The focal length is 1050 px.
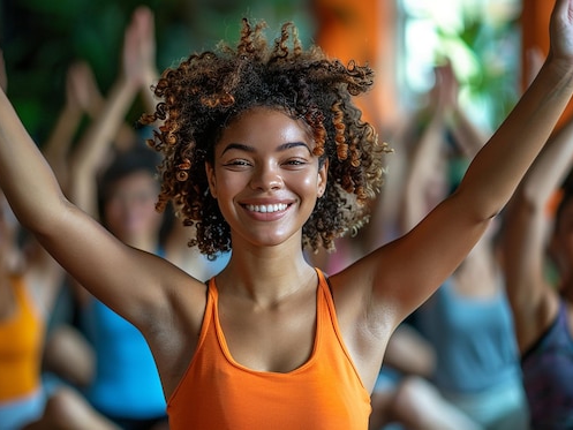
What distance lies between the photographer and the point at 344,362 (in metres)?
1.67

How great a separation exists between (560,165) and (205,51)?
0.96 meters

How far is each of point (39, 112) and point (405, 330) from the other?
307 cm

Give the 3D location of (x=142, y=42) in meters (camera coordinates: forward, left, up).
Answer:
(3.10, 0.43, 0.51)

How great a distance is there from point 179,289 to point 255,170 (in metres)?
0.23

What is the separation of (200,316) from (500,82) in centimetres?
519

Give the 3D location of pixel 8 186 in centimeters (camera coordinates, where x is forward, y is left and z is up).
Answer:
(159, 42, 4)

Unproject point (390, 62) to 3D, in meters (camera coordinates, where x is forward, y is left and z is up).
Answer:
(8.13, -0.81, 1.18)

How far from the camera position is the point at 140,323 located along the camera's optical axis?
1.73 m

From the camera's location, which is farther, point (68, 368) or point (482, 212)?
point (68, 368)

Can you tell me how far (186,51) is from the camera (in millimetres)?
7356

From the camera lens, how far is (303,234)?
1.90 meters

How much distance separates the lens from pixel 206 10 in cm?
790

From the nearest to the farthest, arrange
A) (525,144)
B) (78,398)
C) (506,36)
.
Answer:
(525,144) < (78,398) < (506,36)

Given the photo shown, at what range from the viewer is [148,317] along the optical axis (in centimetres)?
172

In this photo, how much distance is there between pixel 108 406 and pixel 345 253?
1.16 meters

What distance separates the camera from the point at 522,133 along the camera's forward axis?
1602 millimetres

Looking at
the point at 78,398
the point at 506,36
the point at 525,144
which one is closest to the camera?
the point at 525,144

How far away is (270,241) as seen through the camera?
5.53ft

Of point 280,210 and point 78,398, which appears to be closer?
point 280,210

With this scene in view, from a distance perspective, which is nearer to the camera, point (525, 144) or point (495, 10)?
point (525, 144)

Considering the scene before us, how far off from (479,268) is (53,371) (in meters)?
1.60

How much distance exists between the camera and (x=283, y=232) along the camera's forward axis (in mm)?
1689
